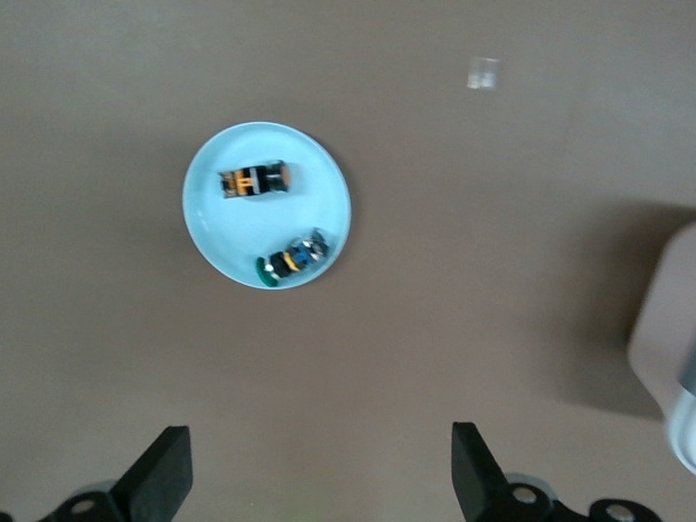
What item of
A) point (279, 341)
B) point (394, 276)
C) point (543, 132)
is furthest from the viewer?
point (279, 341)

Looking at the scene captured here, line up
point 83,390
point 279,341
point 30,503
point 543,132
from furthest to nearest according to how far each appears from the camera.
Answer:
point 30,503
point 83,390
point 279,341
point 543,132

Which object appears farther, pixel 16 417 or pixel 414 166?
pixel 16 417

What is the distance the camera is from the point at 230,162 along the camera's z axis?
49.1 centimetres

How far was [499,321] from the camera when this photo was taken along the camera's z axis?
0.514 meters

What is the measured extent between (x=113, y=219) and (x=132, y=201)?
0.036m

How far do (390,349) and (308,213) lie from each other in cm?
19.2

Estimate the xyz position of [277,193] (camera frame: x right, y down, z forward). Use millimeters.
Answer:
(-79, -75, 494)

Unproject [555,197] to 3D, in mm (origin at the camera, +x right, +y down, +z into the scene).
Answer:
(221, -67, 466)

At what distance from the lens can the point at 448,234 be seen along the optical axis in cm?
49.0

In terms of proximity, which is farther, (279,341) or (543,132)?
(279,341)

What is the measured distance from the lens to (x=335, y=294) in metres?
0.525

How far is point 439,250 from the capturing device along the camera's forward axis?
1.627ft

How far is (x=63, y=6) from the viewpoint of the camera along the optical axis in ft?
1.517

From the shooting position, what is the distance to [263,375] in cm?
56.8

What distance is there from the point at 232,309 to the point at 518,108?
0.394 metres

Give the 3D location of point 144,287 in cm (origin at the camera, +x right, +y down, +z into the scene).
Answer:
(-25.4, 3.3, 54.9)

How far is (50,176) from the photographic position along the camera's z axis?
51.9 centimetres

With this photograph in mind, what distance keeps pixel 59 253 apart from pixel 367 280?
1.258 ft

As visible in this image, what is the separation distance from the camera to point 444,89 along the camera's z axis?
0.447 meters

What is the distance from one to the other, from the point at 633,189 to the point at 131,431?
27.55 inches

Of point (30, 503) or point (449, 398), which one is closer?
point (449, 398)

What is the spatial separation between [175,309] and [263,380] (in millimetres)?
143
